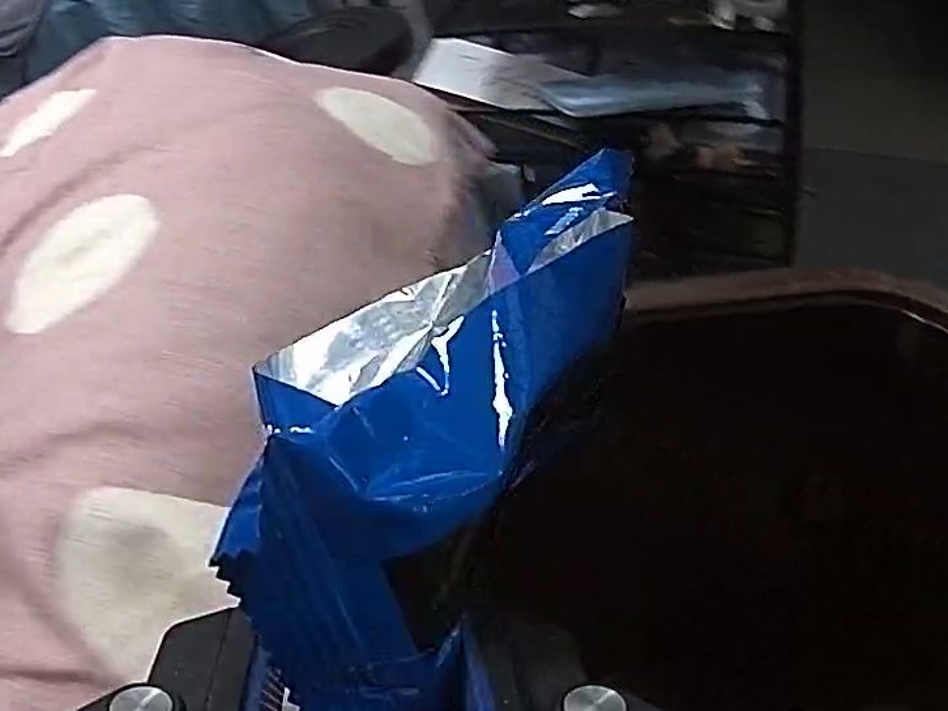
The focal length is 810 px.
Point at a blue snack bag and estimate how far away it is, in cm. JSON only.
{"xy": [397, 413], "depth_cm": 9.3}
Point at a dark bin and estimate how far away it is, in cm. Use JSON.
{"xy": [810, 502], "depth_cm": 32.5}
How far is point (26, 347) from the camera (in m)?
0.281
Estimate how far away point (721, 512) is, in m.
0.346
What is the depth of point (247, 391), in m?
0.246
